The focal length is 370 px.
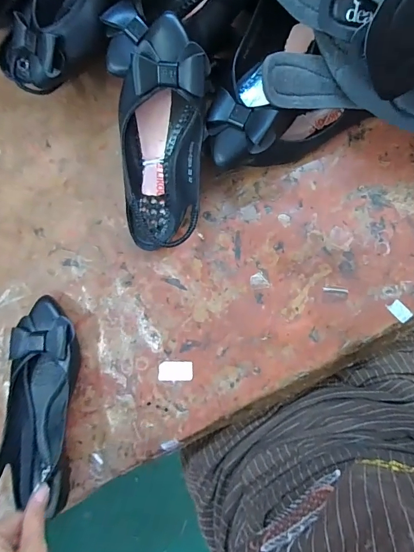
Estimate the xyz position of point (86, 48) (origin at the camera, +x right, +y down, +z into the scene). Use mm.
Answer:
(-130, -248, 389)

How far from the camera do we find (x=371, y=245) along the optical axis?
1.336 ft

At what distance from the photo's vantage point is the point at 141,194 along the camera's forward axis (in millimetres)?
434

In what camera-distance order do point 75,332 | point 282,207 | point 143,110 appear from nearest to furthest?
point 143,110 < point 282,207 < point 75,332

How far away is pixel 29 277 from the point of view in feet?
1.679

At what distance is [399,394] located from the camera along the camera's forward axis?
444 millimetres

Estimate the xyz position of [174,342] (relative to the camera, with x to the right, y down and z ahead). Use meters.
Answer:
(-0.036, 0.076, 0.465)

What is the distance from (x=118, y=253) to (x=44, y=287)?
10.6cm

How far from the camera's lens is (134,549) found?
128.4 cm

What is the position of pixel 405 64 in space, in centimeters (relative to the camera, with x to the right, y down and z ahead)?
(17.0, -18.1, 28.1)

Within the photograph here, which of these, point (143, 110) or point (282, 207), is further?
point (282, 207)

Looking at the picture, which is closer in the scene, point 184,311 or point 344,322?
point 344,322

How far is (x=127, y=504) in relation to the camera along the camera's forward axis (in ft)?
4.269

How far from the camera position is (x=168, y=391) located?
1.538 ft

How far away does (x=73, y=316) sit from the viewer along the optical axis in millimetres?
490

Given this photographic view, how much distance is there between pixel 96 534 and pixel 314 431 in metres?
1.128

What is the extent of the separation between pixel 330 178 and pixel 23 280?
0.410 meters

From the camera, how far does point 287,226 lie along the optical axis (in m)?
0.428

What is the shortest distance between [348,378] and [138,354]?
0.265 metres

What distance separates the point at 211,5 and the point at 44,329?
1.339 ft

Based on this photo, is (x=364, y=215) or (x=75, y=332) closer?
(x=364, y=215)

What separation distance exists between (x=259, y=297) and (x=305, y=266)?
0.212 ft

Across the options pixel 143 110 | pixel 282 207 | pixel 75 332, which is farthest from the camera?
pixel 75 332
